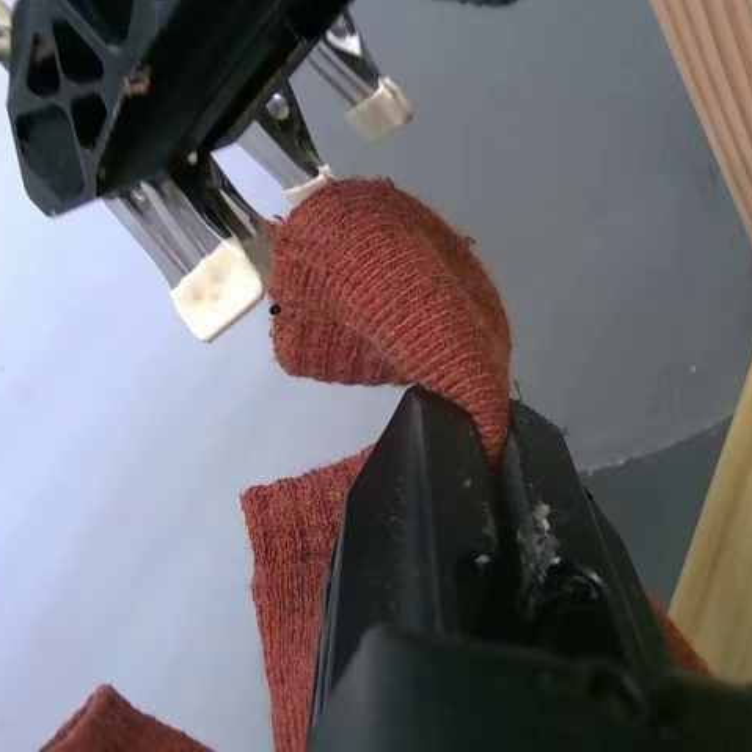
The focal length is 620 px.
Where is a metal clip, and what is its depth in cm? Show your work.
Location: (189, 217)
Edges: (161, 268), (251, 209)
Size in pixels = √((251 − 161)² + (268 − 209)²) = 108 px
Real size ≈ 2.4 cm
Distance from the camera = focal length × real size ÷ size in pixels = 620 × 2.4 ÷ 108 = 13.8 cm
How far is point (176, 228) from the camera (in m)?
0.133
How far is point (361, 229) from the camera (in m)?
0.088
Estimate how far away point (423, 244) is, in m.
0.089
